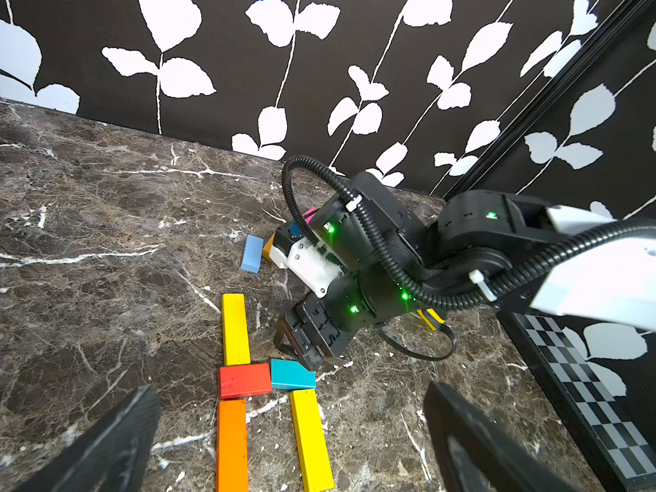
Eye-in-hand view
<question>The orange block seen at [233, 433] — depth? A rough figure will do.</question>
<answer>I'd estimate 28 cm.</answer>
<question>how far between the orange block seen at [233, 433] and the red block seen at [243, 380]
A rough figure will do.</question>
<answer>Roughly 5 cm in a straight line.</answer>
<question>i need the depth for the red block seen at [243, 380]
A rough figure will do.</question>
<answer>The camera is 32 cm from the red block seen at [243, 380].</answer>
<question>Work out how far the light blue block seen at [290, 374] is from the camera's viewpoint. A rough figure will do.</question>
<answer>The camera is 34 cm from the light blue block seen at [290, 374].</answer>
